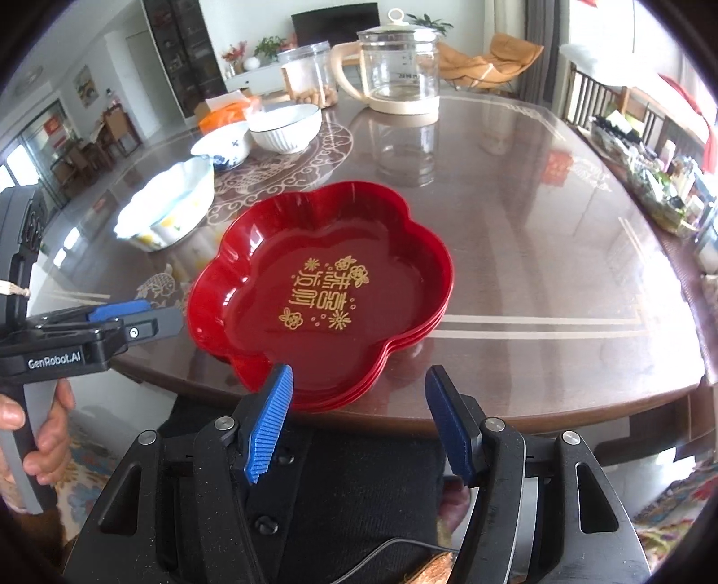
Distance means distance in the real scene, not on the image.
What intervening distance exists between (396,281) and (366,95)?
0.46 m

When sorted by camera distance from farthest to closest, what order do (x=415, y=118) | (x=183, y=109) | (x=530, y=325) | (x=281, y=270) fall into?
1. (x=183, y=109)
2. (x=415, y=118)
3. (x=281, y=270)
4. (x=530, y=325)

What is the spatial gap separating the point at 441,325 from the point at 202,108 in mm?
3369

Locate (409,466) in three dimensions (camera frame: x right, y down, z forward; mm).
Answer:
(39, 123, 172)

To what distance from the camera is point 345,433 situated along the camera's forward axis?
18.5 cm

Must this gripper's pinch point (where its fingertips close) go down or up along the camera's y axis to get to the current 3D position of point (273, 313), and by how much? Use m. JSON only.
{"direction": "up", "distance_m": 0.024}

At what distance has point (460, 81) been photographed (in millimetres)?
1357

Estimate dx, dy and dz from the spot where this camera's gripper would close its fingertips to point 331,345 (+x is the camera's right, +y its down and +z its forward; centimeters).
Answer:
(-1.7, -0.4, 5.5)

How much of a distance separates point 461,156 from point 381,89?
0.25 m

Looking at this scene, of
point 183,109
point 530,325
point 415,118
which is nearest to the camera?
point 530,325

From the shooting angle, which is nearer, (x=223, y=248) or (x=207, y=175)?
(x=223, y=248)

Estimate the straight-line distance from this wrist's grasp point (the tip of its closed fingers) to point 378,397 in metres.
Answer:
0.06

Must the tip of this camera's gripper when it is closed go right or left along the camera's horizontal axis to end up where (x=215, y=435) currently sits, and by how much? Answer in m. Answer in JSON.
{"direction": "left", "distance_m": 0.043}

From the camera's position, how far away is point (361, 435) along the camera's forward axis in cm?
18.2

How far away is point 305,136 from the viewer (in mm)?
350

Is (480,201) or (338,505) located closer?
(338,505)

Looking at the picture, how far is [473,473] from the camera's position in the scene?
0.200 ft

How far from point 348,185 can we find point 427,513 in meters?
0.27

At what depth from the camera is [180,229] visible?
289 millimetres

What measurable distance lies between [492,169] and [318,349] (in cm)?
31.6

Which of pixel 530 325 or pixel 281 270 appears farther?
pixel 281 270

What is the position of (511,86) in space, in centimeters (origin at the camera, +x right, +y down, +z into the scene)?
(145.4, -195.3, 170.2)

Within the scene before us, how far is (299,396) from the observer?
0.16m

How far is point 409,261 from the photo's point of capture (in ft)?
0.68

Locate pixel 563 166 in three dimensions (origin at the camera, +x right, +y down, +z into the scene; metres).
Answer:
(0.329, -0.206, 0.308)

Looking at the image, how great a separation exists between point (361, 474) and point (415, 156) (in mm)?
368

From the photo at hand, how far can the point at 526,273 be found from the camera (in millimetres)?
215
